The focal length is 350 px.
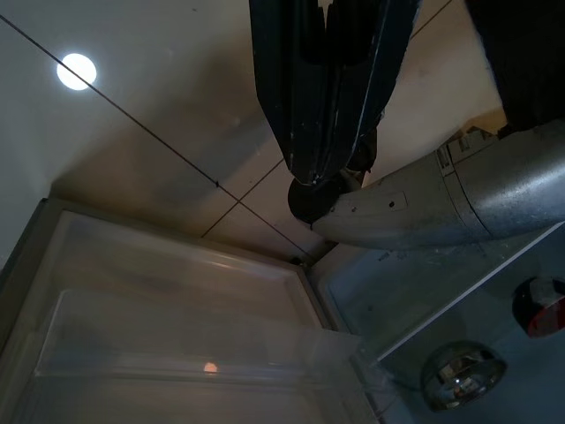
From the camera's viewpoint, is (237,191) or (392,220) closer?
(392,220)

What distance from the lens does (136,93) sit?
54.2 centimetres

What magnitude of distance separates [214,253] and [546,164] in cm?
57.4

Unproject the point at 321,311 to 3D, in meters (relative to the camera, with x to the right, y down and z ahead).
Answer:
(0.083, 0.198, 0.748)

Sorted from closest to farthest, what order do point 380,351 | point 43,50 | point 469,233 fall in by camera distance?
point 469,233 < point 43,50 < point 380,351

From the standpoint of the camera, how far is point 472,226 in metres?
0.299

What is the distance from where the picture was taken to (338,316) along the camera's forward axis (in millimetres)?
750

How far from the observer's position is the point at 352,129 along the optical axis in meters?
0.082

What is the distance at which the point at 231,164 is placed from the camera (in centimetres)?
67.2

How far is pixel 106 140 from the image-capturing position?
56.4 cm

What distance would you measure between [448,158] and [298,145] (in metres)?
0.263

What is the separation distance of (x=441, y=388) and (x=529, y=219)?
1.923ft

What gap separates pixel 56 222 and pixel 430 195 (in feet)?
1.680

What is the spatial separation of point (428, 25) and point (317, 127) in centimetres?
71.5

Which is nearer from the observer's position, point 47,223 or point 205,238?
point 47,223

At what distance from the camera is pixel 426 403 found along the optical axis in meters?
0.724

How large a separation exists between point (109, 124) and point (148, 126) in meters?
0.058

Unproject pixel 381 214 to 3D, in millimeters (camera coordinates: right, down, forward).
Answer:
(101, -5, 357)

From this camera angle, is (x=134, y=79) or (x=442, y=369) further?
(x=442, y=369)

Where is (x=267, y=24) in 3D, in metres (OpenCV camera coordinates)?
(-0.003, -0.038, 0.068)

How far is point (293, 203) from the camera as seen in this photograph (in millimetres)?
469

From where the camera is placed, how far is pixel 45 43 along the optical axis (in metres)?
0.474

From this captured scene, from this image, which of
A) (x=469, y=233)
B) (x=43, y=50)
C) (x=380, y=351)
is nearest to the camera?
(x=469, y=233)
